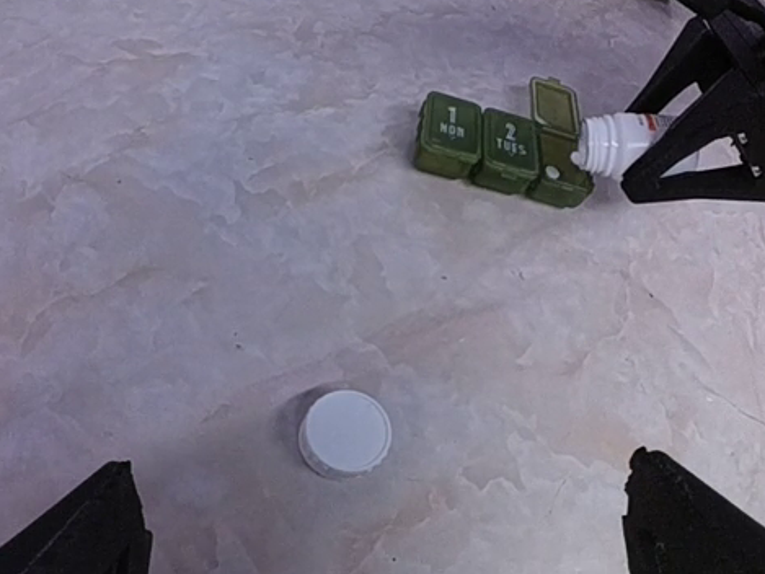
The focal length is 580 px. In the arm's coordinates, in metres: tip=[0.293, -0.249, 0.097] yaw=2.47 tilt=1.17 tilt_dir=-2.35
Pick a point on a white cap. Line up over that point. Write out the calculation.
White cap: pixel (344, 431)
Spot straight below the gripper: (314, 551)
Error right in the picture ≈ 0.007 m
Error up in the picture ≈ 0.039 m
Picture right, in the arm's axes = (cos(yaw), sin(yaw)) = (cos(2.47), sin(2.47)) = (-0.783, 0.622)
Picture up, in the arm's axes = (-sin(yaw), cos(yaw)) = (-0.622, -0.783)
Move = error right × picture right + error up × picture up = 0.007 × (-0.783, 0.622) + 0.039 × (-0.622, -0.783) = (-0.030, -0.026) m
New position = tip + move = (0.293, -0.249) + (-0.030, -0.026) = (0.263, -0.275) m
Distance to move = √((-0.030)² + (-0.026)²) = 0.040 m
Lined up to begin with (within 0.02 m)? 0.040 ≥ 0.02, so no
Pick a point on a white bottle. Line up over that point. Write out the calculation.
White bottle: pixel (612, 141)
Spot straight below the gripper: (314, 551)
Error right in the picture ≈ 0.120 m
Error up in the picture ≈ 0.159 m
Picture right, in the arm's axes = (cos(yaw), sin(yaw)) = (cos(2.47), sin(2.47)) = (-0.783, 0.622)
Picture up, in the arm's axes = (-sin(yaw), cos(yaw)) = (-0.622, -0.783)
Move = error right × picture right + error up × picture up = 0.120 × (-0.783, 0.622) + 0.159 × (-0.622, -0.783) = (-0.193, -0.050) m
New position = tip + move = (0.293, -0.249) + (-0.193, -0.050) = (0.100, -0.299) m
Distance to move = √((-0.193)² + (-0.050)²) = 0.199 m
Lined up to begin with (within 0.02 m)? 0.199 ≥ 0.02, so no
